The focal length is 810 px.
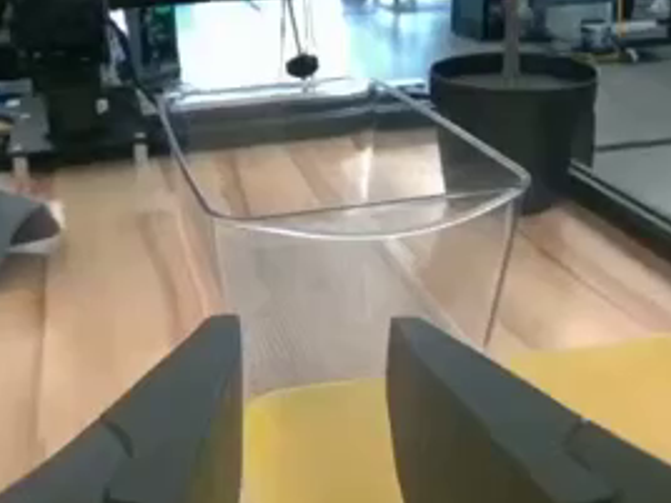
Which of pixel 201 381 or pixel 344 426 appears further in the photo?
pixel 344 426

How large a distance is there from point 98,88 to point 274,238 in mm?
424

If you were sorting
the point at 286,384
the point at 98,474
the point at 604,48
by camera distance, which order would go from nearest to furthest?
the point at 98,474, the point at 286,384, the point at 604,48

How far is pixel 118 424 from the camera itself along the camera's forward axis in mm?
71

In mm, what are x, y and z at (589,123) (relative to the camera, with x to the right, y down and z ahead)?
(181, -93, 604)

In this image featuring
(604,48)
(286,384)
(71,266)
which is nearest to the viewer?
(286,384)

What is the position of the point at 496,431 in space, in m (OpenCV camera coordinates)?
(0.014, 0.016, 0.075)

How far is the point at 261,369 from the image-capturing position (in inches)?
16.18

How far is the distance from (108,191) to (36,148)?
0.092m

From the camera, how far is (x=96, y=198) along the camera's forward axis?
2.115ft

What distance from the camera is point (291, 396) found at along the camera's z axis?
1.348 feet

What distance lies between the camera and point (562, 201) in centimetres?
62.7

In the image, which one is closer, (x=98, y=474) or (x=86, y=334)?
(x=98, y=474)

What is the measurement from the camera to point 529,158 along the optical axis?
0.580 m

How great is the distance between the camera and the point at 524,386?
0.086 meters

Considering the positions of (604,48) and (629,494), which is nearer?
(629,494)

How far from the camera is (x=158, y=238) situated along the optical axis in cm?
57.4

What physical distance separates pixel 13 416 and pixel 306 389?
146 mm

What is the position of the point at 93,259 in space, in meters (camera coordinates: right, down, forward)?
(-0.166, 0.005, 0.544)

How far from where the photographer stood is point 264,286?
0.374m

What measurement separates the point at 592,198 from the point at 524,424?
1.847 ft

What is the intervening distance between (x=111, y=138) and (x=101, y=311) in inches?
11.18

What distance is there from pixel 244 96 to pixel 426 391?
2.411 feet
